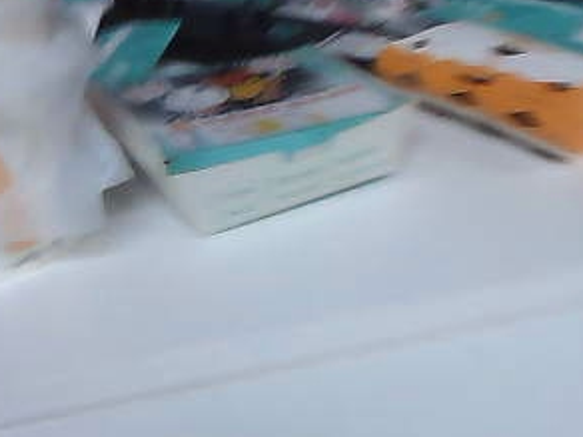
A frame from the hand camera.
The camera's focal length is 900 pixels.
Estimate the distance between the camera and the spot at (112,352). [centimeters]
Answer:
Around 36.3 cm
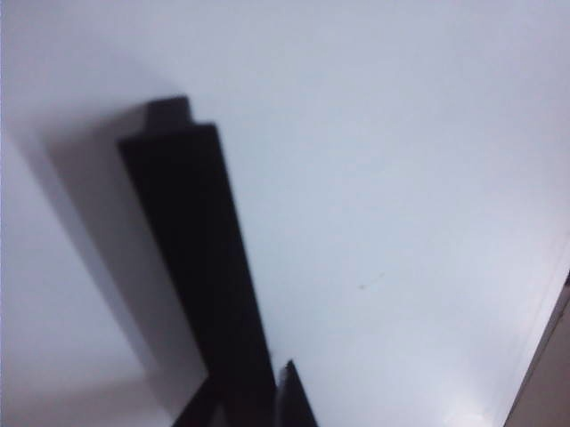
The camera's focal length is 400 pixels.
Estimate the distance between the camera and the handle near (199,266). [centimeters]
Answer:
Around 7.5 cm
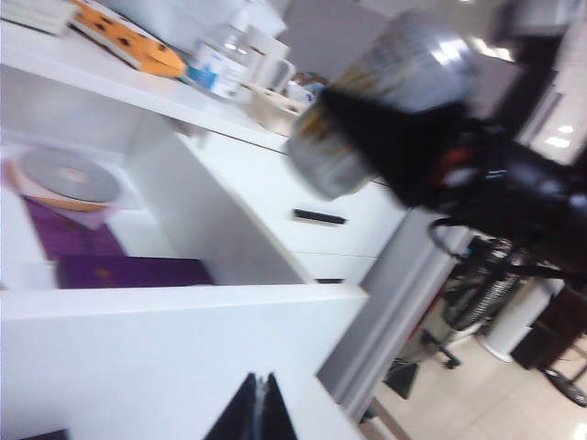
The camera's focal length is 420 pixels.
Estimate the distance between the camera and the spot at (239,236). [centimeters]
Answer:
Around 44.4 cm
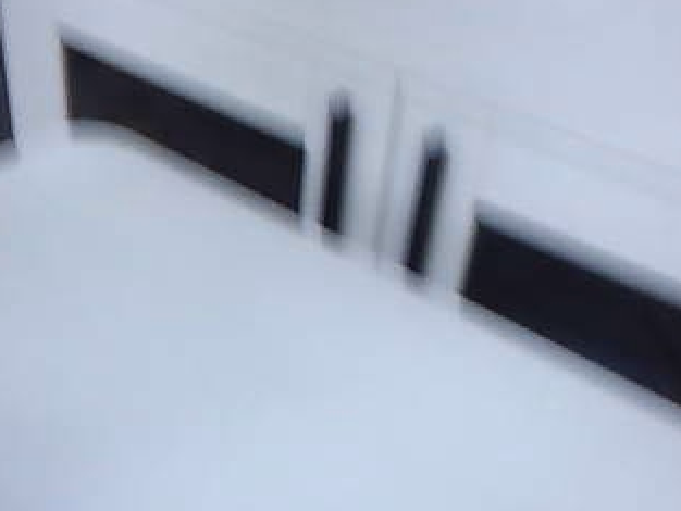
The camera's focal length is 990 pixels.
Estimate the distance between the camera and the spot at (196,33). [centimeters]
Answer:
Around 73.9 cm
